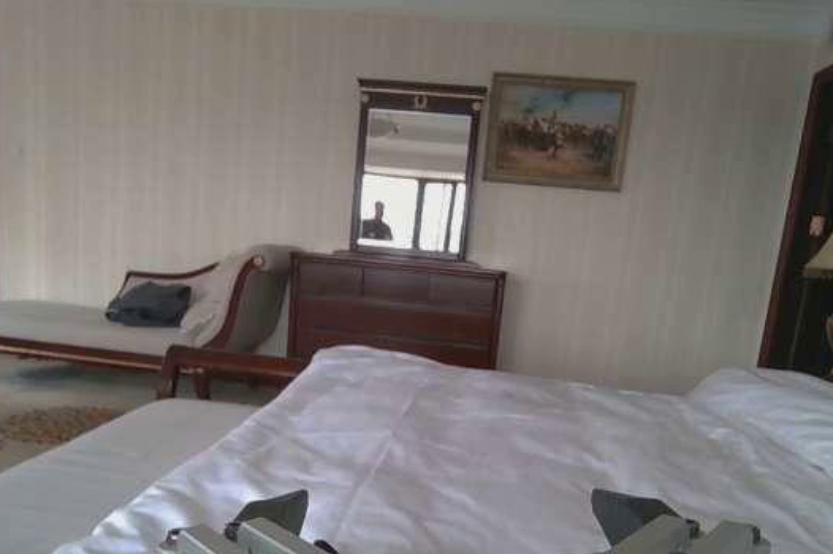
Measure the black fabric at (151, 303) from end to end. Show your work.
Real size: about 44.3 cm
Edges: (110, 303), (189, 303)
Size in the image = 189 - 110 = 79 px
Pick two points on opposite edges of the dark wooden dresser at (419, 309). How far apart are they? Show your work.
Real size: about 113.4 cm
Edges: (290, 304), (498, 313)
Size in the image = sqrt((498 - 290)^2 + (313 - 304)^2) = 208 px
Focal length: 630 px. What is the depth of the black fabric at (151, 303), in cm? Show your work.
Distance from the camera = focal length * real size / size in the image = 630 * 44.3 / 79 = 353.3 cm
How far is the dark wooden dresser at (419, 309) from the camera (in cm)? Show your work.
Distance from the camera = focal length * real size / size in the image = 630 * 113.4 / 208 = 343.5 cm
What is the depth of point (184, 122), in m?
3.78
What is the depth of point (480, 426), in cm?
124.1
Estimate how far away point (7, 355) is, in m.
4.04
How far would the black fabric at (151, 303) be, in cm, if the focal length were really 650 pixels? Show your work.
Distance from the camera = focal length * real size / size in the image = 650 * 44.3 / 79 = 364.5 cm
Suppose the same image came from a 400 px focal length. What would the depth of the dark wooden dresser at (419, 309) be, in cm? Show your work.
Distance from the camera = focal length * real size / size in the image = 400 * 113.4 / 208 = 218.1 cm
